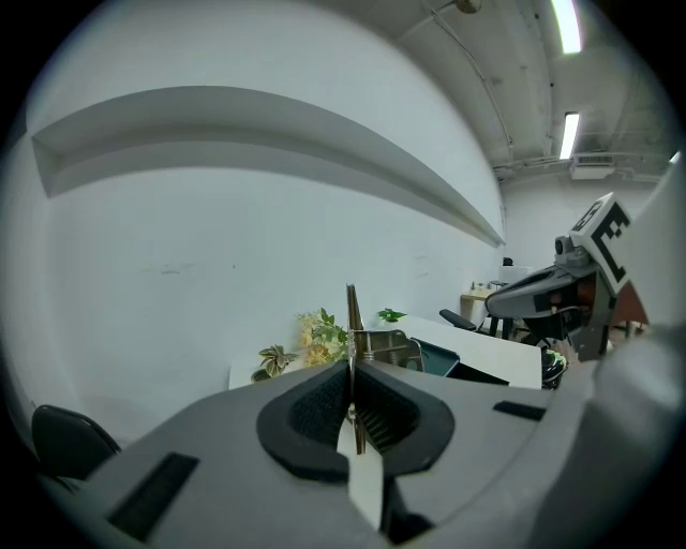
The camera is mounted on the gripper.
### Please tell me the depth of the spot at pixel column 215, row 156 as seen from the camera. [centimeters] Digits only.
31.5

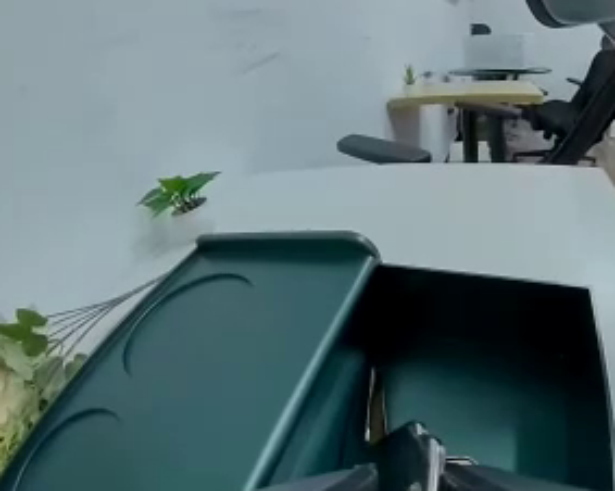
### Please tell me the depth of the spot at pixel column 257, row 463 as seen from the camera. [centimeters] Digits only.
10.1

